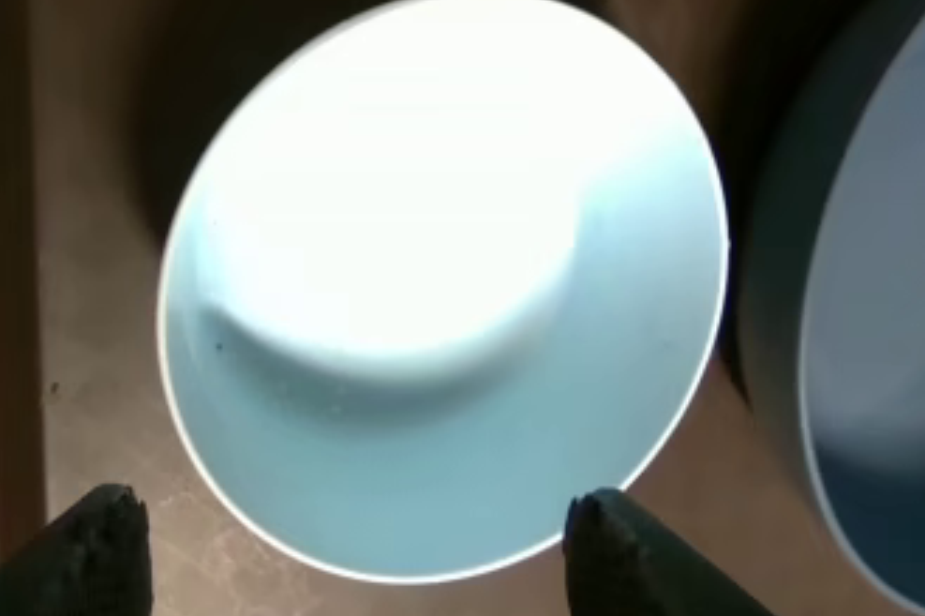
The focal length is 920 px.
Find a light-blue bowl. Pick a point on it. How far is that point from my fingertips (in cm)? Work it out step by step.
Where the fingertips would meet: at (346, 538), depth ≈ 9.5 cm
Light-blue bowl: at (445, 260), depth ≈ 22.5 cm
Ahead = object depth - fingertip depth = 22.5 - 9.5 = 13.0 cm
Right of the fingertips ≈ 2.3 cm
Down from the fingertips ≈ -2.3 cm
Straight-line distance = √(ahead² + right² + down²) = √(13.0² + 2.3² + (-2.3)²) = 13.4 cm
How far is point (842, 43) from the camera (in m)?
0.24
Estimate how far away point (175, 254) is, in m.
0.16
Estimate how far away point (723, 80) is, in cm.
24.2
